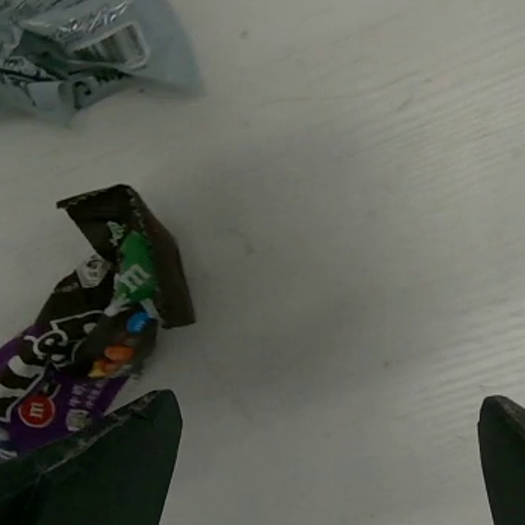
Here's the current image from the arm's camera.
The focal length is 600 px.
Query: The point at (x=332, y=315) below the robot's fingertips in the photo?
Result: no
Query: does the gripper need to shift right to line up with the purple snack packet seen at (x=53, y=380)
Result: no
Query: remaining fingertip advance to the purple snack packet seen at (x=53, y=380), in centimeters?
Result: 2.9 cm
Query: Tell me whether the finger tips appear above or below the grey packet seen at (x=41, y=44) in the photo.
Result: below
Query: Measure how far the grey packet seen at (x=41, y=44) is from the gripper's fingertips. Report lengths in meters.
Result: 0.128 m
